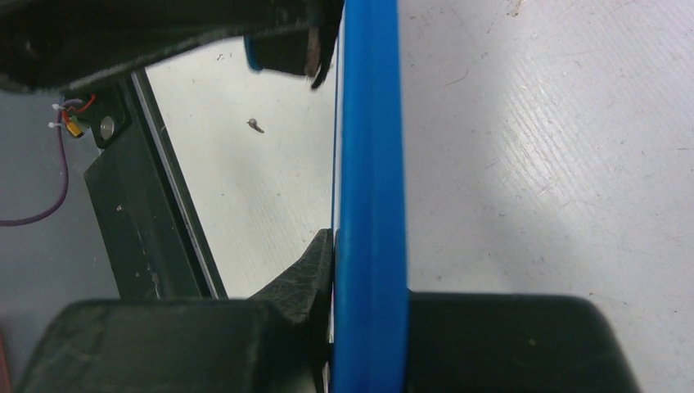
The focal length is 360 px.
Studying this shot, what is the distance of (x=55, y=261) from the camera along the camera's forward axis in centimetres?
52.8

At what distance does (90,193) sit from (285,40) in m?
0.516

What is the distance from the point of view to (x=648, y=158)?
212mm

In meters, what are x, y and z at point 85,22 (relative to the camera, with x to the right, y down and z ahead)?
(-0.062, -0.041, 0.083)

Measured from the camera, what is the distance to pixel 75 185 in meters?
0.504

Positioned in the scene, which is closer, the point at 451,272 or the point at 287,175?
the point at 451,272

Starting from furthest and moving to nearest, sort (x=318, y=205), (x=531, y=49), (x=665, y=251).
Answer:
1. (x=318, y=205)
2. (x=531, y=49)
3. (x=665, y=251)

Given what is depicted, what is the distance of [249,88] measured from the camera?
0.357 meters

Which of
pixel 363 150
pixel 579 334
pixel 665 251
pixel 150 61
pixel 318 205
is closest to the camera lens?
pixel 579 334

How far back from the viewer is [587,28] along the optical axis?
22.8cm

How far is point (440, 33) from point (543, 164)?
12.4cm

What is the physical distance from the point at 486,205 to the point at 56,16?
0.245 meters

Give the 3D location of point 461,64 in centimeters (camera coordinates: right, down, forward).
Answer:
(8.7, -9.8, 26.4)

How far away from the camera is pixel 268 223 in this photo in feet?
1.123

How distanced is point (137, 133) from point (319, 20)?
43.3cm

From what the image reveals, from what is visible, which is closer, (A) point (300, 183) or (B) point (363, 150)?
(B) point (363, 150)

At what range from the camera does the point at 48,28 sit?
0.084 metres

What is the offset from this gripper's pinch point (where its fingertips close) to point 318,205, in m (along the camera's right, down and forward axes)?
(-0.020, -0.009, 0.168)

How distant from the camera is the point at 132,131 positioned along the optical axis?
43.9 cm

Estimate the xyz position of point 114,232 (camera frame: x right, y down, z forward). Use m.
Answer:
(-0.295, 0.047, 0.453)

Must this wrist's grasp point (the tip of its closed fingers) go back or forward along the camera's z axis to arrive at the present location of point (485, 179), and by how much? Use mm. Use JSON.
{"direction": "forward", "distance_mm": 105}

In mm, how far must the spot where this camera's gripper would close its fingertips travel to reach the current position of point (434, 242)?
141

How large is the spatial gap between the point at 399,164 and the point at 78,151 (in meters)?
0.589

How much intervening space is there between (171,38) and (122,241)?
1.451 ft

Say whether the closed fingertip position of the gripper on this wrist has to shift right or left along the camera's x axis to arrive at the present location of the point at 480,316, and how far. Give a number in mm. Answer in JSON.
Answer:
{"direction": "right", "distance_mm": 16}

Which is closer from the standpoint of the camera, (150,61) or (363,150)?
(363,150)

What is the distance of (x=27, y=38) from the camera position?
0.276 ft
